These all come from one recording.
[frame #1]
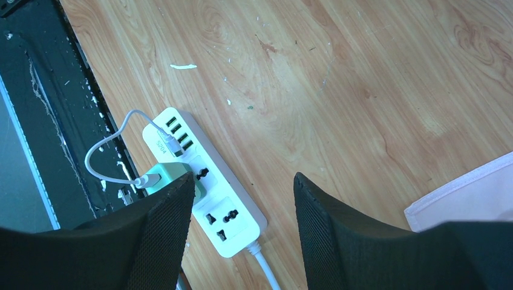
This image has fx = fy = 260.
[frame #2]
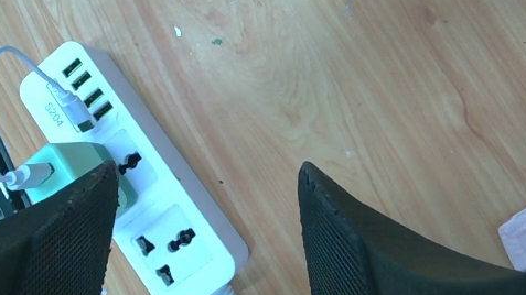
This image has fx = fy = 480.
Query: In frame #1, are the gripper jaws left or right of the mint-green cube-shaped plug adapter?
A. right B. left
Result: A.
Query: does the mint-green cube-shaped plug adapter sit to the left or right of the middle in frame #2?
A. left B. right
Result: A.
